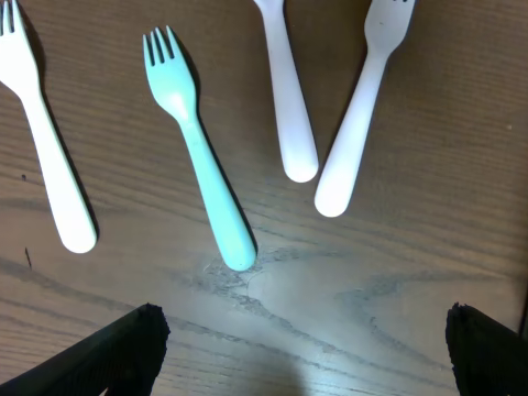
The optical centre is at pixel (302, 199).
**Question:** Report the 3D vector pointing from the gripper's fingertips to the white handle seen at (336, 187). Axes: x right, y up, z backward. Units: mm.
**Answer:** (22, 41, -132)

